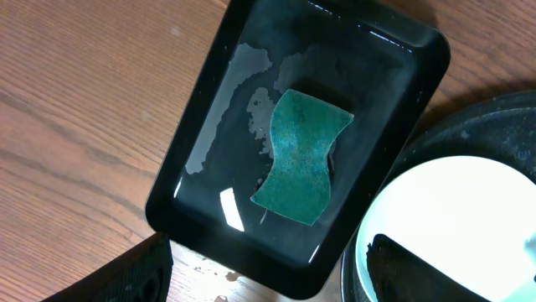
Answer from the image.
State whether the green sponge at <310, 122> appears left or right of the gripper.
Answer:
right
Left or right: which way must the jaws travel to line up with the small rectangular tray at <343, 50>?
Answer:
right
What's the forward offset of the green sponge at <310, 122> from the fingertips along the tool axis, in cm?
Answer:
about 16.0 centimeters
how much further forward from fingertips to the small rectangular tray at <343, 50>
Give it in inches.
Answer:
about 8.2 inches
